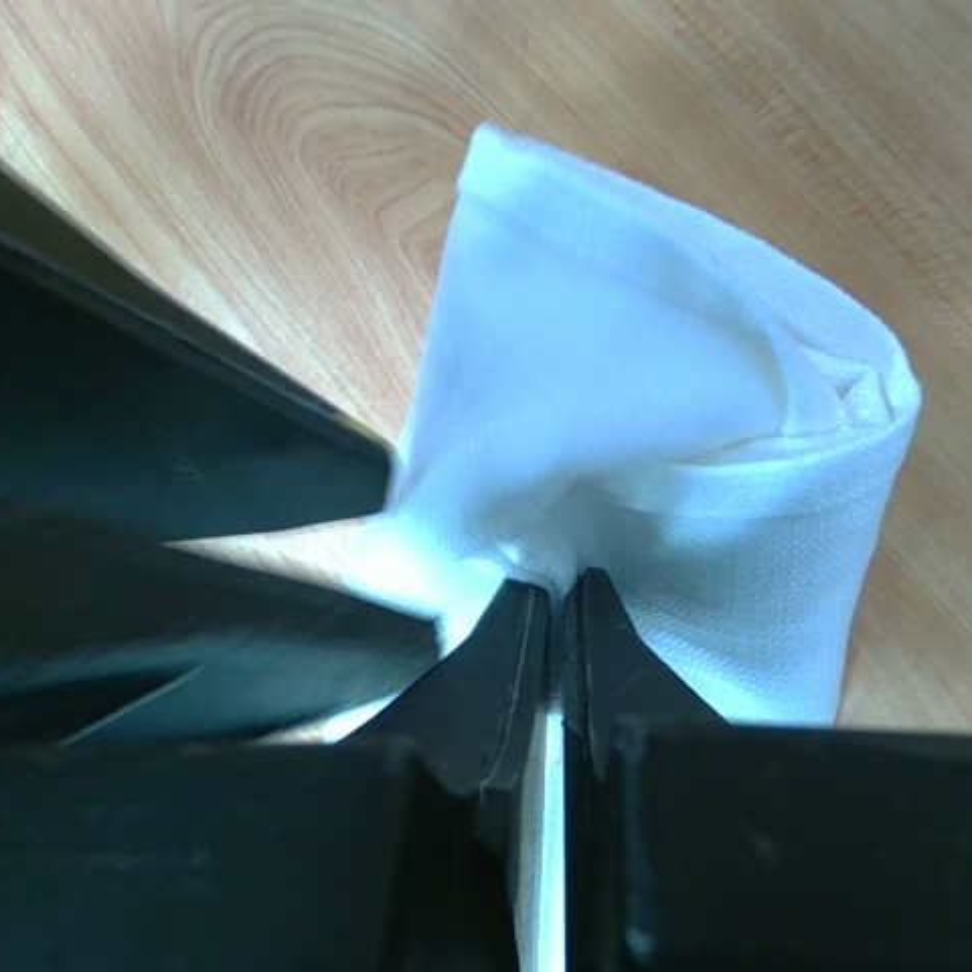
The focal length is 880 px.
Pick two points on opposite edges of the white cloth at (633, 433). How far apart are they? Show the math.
True span ≈ 6.9 cm
Edges: (419, 373), (883, 503)
Apparent span = √((883 - 419)² + (503 - 373)²) = 482 px
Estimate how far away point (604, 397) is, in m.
0.12
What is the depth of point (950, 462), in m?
0.13
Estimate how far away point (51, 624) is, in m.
0.06
